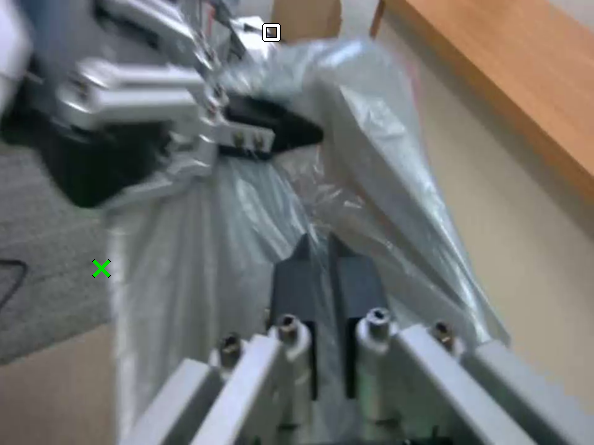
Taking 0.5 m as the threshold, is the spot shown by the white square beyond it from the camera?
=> yes
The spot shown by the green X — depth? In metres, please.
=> I'd say 0.539 m.
